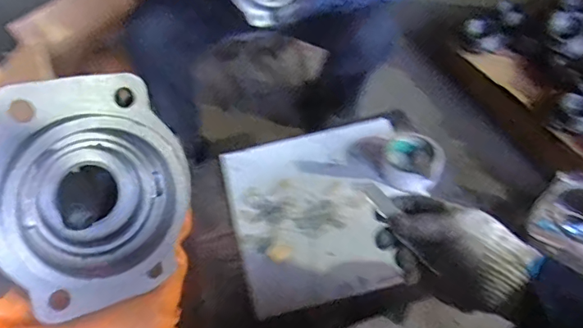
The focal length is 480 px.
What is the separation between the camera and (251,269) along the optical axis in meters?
0.70

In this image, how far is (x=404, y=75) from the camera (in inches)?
52.37

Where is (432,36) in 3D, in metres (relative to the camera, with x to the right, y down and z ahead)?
(0.392, -0.354, 1.318)

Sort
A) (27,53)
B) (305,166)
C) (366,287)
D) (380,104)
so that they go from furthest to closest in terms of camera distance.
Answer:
(380,104)
(27,53)
(305,166)
(366,287)

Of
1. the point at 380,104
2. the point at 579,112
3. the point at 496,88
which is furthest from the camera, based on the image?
the point at 380,104

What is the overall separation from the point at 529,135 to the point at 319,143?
25.13 inches

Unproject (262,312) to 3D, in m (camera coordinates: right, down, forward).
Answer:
(-0.038, 0.199, 0.665)

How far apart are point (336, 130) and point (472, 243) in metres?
0.50

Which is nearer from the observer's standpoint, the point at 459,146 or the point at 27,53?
the point at 27,53

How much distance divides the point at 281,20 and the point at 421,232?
476 mm

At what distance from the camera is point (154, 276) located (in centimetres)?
28.1

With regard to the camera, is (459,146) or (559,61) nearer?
(559,61)

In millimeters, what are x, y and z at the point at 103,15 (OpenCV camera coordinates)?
(-560, -443, 1438)

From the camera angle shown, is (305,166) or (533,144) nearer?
(305,166)

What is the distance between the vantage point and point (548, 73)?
3.835 feet

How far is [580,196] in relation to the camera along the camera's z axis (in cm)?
96.1

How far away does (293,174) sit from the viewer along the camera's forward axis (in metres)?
0.82

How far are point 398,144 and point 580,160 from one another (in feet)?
1.68

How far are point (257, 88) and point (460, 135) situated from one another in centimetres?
60.4

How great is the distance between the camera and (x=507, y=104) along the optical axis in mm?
1236

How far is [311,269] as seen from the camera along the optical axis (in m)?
0.69

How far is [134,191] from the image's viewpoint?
10.92 inches

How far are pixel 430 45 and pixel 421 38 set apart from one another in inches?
1.29
